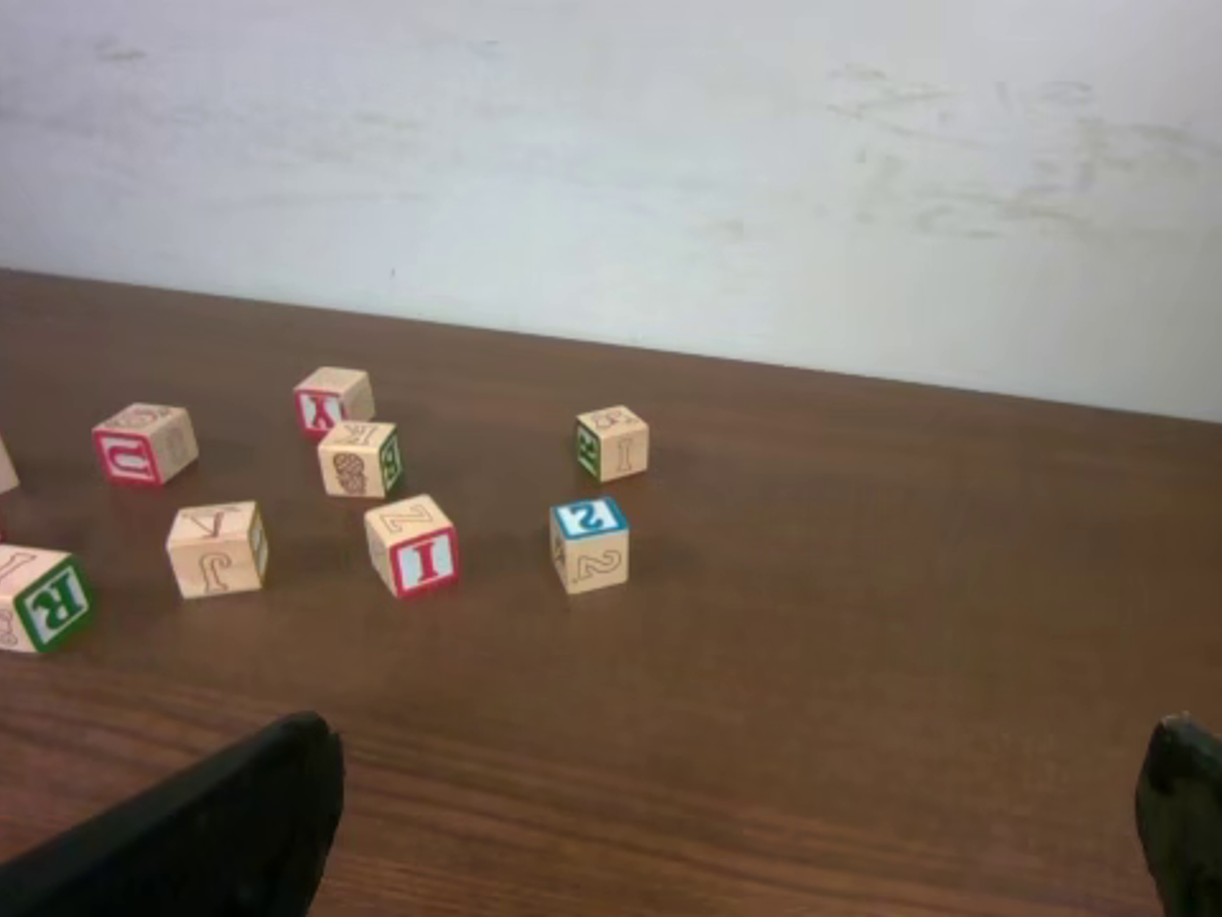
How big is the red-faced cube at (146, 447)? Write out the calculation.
True span: about 4.3 cm
Edge pixels: (133, 407), (159, 484)
Apparent span = sqrt((159 - 133)^2 + (484 - 407)^2) = 81 px
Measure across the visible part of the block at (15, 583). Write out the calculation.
True span: about 4.1 cm
Edge pixels: (15, 546), (15, 650)
Apparent span = 650 - 546 = 104 px
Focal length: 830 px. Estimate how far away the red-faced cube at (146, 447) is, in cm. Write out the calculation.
Distance = focal length * true span / apparent span = 830 * 4.3 / 81 = 44.1 cm
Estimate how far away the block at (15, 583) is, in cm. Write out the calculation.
Distance = focal length * true span / apparent span = 830 * 4.1 / 104 = 32.7 cm
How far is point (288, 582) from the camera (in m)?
0.375
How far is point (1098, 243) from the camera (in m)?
0.566
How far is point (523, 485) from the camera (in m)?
0.463
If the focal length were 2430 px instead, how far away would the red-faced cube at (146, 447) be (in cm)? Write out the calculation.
Distance = focal length * true span / apparent span = 2430 * 4.3 / 81 = 129.0 cm
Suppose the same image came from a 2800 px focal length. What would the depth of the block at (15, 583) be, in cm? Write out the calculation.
Distance = focal length * true span / apparent span = 2800 * 4.1 / 104 = 110.4 cm
